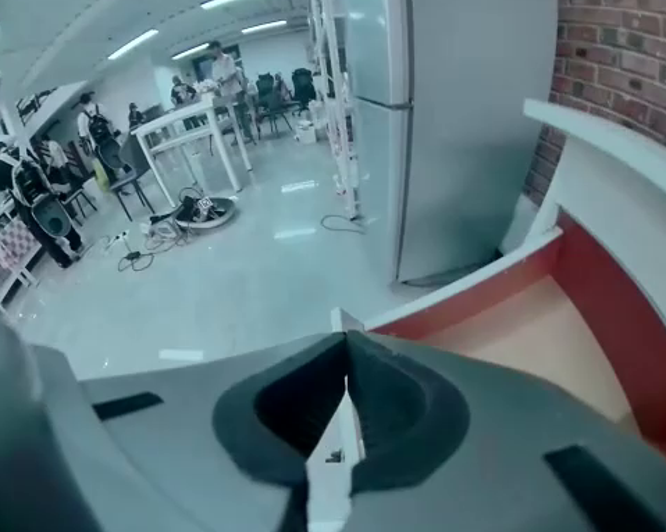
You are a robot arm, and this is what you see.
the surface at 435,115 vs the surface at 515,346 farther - The surface at 435,115.
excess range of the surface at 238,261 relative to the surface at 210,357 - 336 millimeters.
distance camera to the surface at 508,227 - 711 millimeters.
